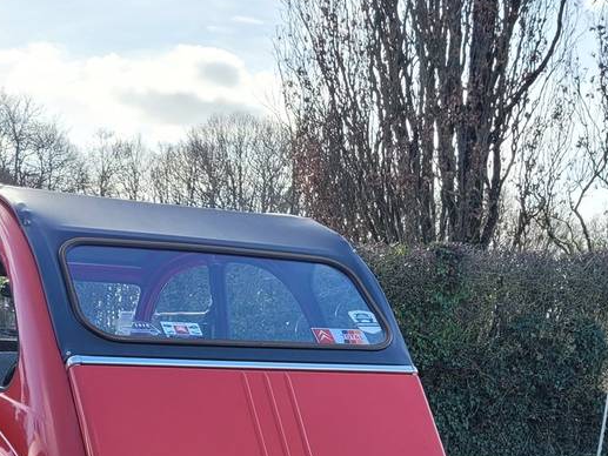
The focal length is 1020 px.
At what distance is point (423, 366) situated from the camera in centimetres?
1309

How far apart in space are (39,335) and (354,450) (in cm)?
109

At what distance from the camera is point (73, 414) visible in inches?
118

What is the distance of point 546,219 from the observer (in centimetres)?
1665

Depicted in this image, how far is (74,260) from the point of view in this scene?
137 inches

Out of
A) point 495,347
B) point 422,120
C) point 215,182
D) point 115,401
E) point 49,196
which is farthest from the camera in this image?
point 215,182

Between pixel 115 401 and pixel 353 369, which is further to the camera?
pixel 353 369

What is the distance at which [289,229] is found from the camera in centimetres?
417

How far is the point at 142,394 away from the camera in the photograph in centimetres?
314

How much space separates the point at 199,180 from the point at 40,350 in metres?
47.9

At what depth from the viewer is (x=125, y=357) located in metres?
3.21

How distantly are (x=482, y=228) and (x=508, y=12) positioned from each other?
11.3ft

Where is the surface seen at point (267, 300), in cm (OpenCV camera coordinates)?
(-14, 27, 392)

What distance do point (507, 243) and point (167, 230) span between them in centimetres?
1290

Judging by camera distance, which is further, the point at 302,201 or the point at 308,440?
the point at 302,201

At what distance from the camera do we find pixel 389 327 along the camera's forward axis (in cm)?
402

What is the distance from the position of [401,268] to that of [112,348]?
10.2 meters

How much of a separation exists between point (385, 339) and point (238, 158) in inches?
1881

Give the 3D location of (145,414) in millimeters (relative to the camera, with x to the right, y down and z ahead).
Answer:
(-477, 560, 3081)

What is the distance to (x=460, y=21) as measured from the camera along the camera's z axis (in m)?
16.1

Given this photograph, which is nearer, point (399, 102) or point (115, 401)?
point (115, 401)

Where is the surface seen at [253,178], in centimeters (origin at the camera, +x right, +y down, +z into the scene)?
(-249, -246, 5023)

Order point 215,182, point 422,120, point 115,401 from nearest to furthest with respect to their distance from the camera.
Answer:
point 115,401 < point 422,120 < point 215,182
